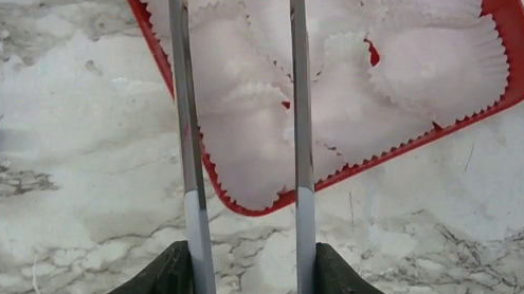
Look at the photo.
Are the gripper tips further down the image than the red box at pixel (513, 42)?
Yes
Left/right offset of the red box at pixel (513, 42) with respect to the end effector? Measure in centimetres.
Right 14.0 centimetres
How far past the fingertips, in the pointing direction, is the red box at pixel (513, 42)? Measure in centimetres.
14.4 centimetres
